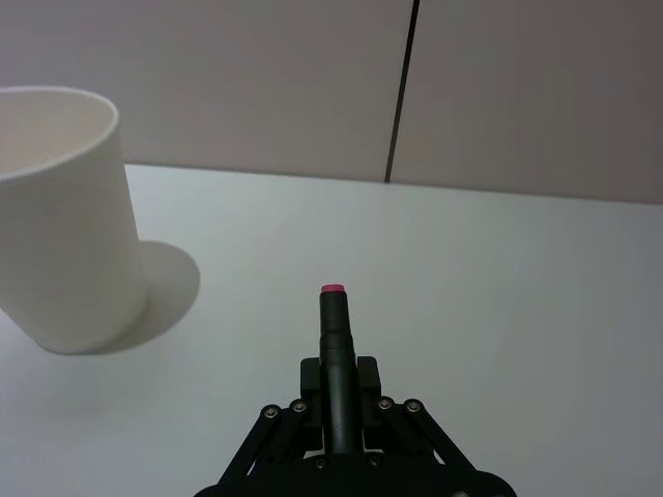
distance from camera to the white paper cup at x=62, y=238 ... 16.8 cm.
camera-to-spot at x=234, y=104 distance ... 31.4 cm.
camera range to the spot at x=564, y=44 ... 26.7 cm.
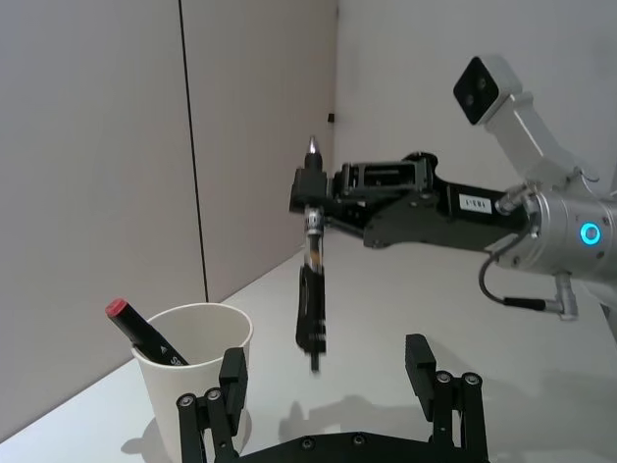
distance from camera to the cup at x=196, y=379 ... 25.6 cm.
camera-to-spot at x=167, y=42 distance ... 41.5 cm.
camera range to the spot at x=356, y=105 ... 78.9 cm.
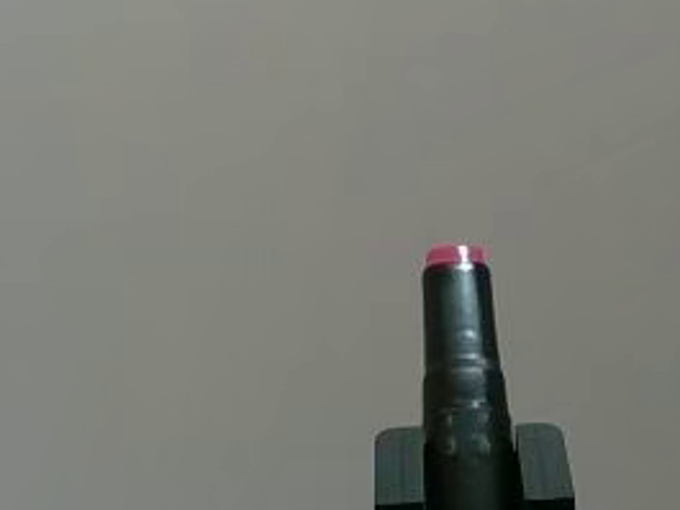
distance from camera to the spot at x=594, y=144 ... 29.6 cm.
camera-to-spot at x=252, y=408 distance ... 33.8 cm.
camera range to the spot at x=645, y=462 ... 28.9 cm.
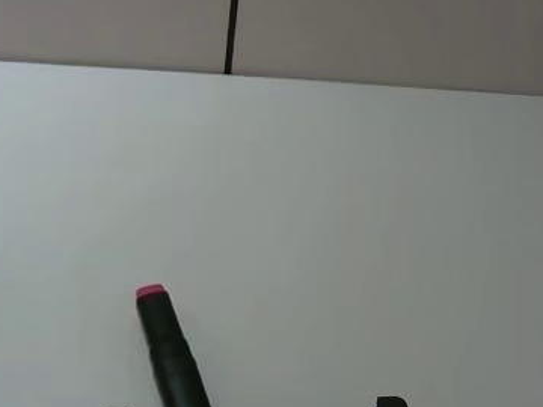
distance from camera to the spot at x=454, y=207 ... 31.9 cm.
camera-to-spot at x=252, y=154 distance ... 32.2 cm.
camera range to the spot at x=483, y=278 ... 29.2 cm.
